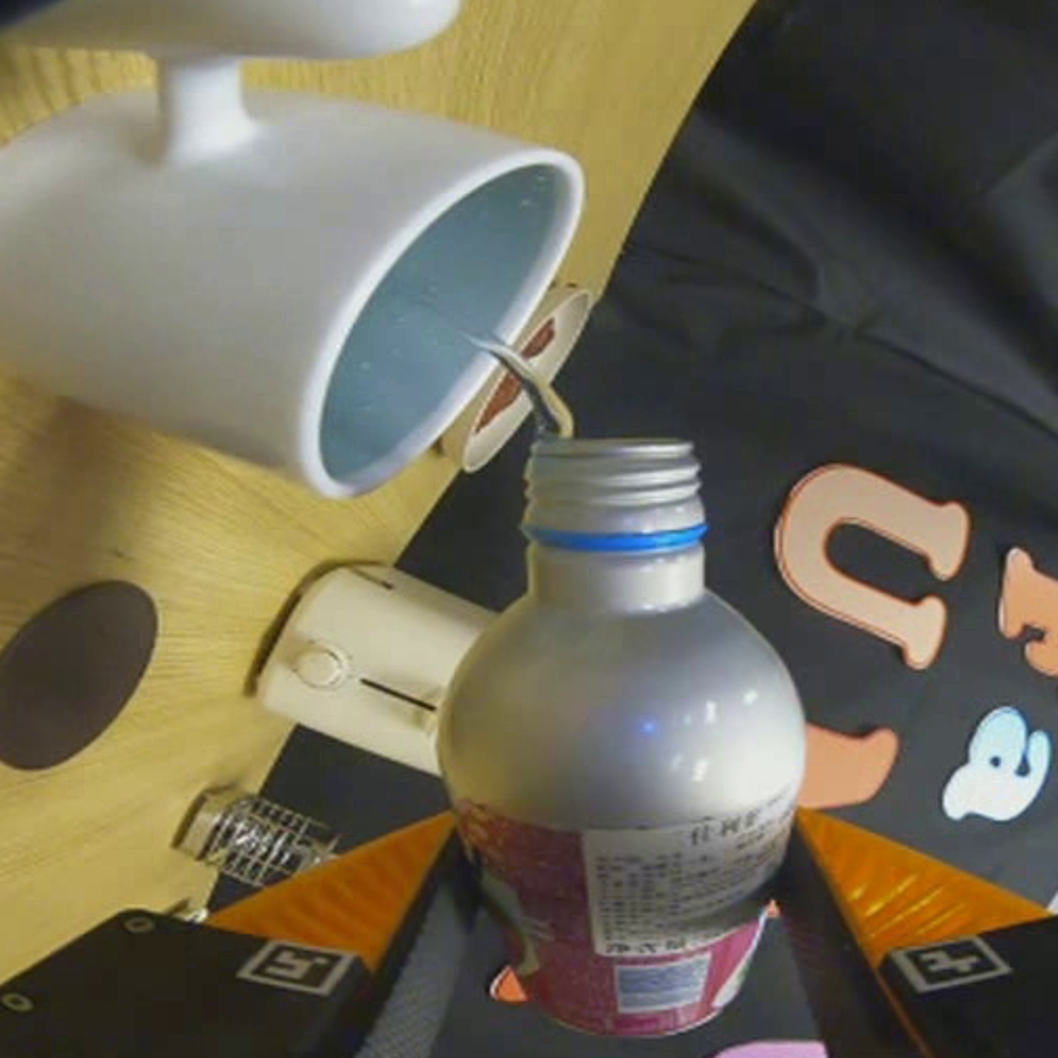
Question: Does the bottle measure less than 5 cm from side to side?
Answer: No.

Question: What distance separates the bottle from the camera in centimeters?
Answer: It's 9.7 cm away.

